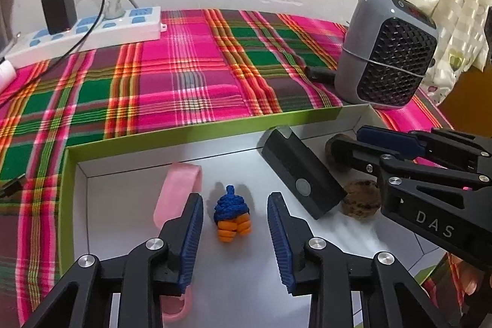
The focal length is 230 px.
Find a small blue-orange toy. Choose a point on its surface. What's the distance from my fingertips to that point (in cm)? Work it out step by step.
Where the fingertips would meet: pixel (234, 200), depth ≈ 13.1 cm
Small blue-orange toy: pixel (231, 216), depth ≈ 12.6 cm
Ahead = object depth − fingertip depth = 12.6 − 13.1 = -0.5 cm
Right of the fingertips ≈ -0.2 cm
Down from the fingertips ≈ 0.8 cm
Total distance = √(ahead² + right² + down²) = √((-0.5)² + (-0.2)² + 0.8²) = 1.0 cm
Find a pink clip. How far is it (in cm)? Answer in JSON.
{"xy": [183, 179], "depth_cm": 12.9}
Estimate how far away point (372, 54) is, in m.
0.181
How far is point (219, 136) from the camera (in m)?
0.152
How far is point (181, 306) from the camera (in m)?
0.089
